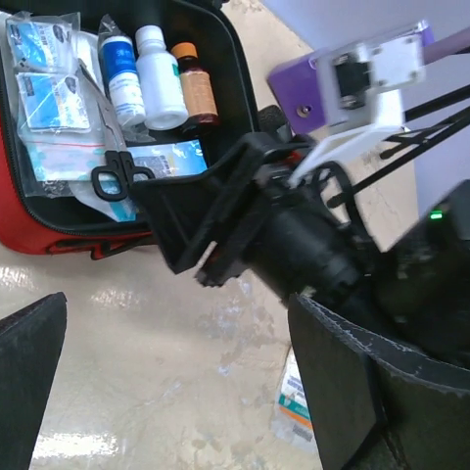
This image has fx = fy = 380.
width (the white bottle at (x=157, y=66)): 3.9 centimetres
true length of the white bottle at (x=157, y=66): 10.6 centimetres
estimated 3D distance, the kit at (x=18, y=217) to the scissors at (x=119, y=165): 10.7 centimetres
